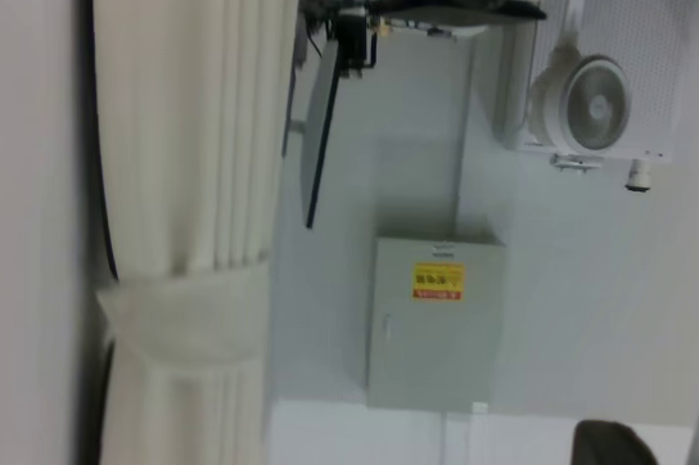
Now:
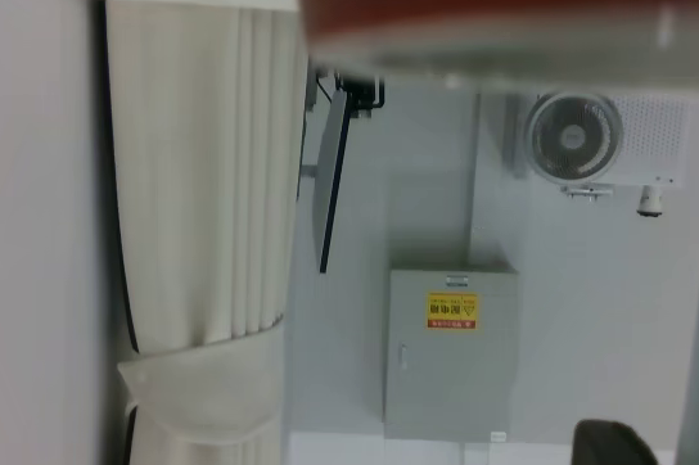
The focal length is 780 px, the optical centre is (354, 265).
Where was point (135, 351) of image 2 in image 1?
[114, 278]
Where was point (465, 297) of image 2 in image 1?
[451, 268]
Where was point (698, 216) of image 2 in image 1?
[685, 192]
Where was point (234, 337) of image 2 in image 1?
[217, 269]
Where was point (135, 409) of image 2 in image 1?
[114, 339]
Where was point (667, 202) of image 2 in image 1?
[655, 177]
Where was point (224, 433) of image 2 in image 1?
[205, 366]
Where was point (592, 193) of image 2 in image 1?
[582, 166]
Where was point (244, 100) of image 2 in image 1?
[232, 19]
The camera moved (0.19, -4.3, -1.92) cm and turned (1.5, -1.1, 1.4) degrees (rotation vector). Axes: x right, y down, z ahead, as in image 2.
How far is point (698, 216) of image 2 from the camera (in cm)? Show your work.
Same point in image 1: (685, 192)
Lens distortion: small
Corrected for the turn = (685, 192) rotated by (-1.5, 1.1, -1.4) degrees = (700, 204)
Shift in y = 204 - 216 = -12 px
Pixels from centre = 204 - 265 = -61 px
Depth = (focal length · move down - pixels from centre · move ahead) / shift = (780 · (-4.3) - (-61) · (-1.92)) / (-12) = (-3354 - 117.12) / (-12) = -3471.12 / (-12) = 289.3 cm
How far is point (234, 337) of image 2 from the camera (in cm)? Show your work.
Same point in image 1: (217, 269)
Lens distortion: small
Corrected for the turn = (217, 269) rotated by (-1.5, 1.1, -1.4) degrees = (233, 293)
Shift in y = 293 - 337 = -44 px
Pixels from centre = 293 - 265 = 28 px
Depth = (focal length · move down - pixels from centre · move ahead) / shift = (780 · (-4.3) - 28 · (-1.92)) / (-44) = (-3354 - (-53.76)) / (-44) = -3300.24 / (-44) = 75.0 cm
